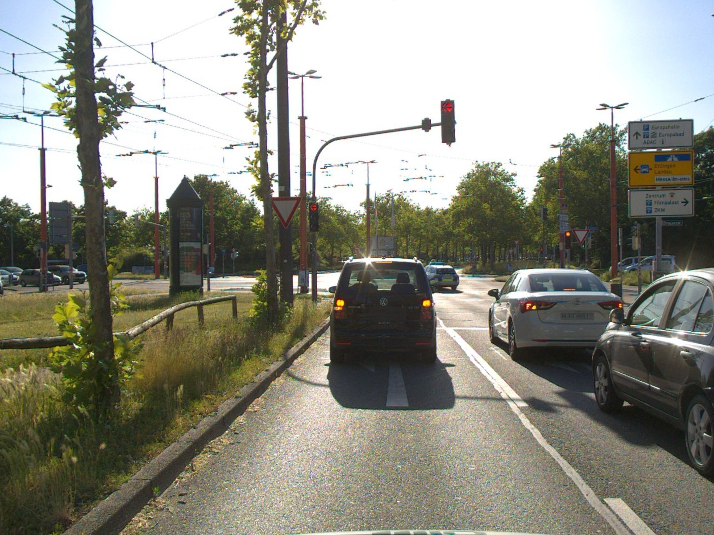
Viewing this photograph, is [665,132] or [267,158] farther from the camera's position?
[665,132]

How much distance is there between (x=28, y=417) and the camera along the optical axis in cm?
566

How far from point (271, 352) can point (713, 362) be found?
7.38 meters

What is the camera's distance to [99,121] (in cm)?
666

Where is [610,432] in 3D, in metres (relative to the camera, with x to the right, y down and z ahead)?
(2.38, 1.47, 6.67)

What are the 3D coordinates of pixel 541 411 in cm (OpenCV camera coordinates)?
(194, 145, 751)

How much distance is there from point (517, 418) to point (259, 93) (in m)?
10.4

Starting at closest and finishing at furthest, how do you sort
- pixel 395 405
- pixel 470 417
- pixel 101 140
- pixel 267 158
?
pixel 101 140 < pixel 470 417 < pixel 395 405 < pixel 267 158

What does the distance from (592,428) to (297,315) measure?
10.3 m

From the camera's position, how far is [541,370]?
35.6 ft

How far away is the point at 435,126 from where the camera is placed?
799 inches

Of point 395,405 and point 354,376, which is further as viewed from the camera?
point 354,376

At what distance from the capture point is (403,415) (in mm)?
7484

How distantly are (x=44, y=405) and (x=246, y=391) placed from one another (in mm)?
2604

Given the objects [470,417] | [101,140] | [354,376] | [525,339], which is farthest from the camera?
[525,339]

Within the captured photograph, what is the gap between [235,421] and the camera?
700cm

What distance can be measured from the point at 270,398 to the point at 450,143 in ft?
42.4

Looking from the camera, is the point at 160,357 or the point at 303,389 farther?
the point at 303,389

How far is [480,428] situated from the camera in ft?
22.7

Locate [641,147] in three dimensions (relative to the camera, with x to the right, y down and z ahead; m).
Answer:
(10.02, -4.04, 24.98)

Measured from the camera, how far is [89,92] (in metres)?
6.56

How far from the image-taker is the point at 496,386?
9.09 meters

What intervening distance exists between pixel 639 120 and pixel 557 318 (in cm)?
1682
